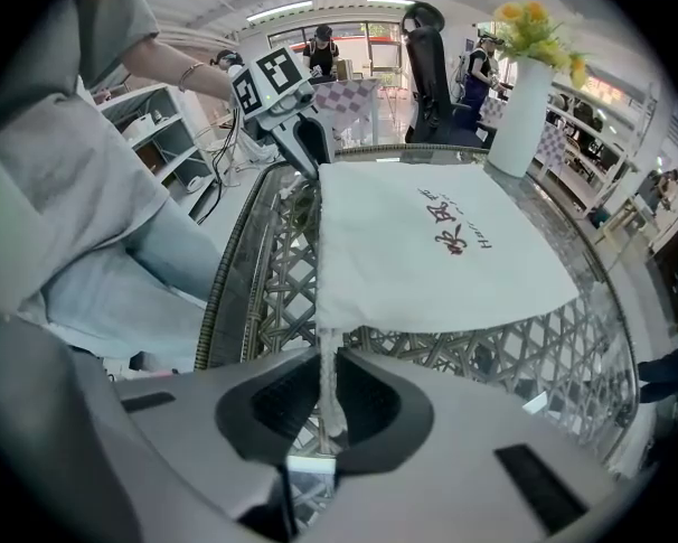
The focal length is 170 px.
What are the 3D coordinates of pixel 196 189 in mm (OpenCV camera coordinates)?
(-1616, -922, 1428)

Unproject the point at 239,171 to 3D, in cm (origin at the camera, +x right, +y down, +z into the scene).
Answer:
(-133.3, -134.6, 185.7)

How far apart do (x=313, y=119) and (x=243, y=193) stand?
6.094 ft

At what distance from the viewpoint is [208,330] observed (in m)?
0.145

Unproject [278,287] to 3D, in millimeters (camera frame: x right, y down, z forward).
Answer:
(-67, 18, 179)

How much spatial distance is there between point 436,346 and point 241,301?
20.1 cm

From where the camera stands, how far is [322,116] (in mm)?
206

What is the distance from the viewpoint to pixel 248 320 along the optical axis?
16.2cm

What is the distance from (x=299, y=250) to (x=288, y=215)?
6.8 centimetres

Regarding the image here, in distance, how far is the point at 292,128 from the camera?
0.187 meters

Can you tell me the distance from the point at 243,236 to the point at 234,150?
2501 mm

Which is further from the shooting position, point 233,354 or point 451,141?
point 451,141

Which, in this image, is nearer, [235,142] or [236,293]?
[236,293]

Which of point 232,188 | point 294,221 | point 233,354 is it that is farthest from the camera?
point 232,188

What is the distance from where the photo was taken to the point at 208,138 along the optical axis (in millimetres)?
1428

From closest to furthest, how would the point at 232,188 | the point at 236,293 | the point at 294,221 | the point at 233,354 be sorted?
the point at 233,354 → the point at 236,293 → the point at 294,221 → the point at 232,188

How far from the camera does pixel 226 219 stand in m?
1.415

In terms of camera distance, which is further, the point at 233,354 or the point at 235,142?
the point at 235,142

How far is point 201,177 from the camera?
151.6cm

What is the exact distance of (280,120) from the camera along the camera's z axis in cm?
17.2

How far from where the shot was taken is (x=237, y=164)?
190.1 cm

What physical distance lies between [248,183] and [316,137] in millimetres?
1978

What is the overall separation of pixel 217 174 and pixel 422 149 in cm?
229.2
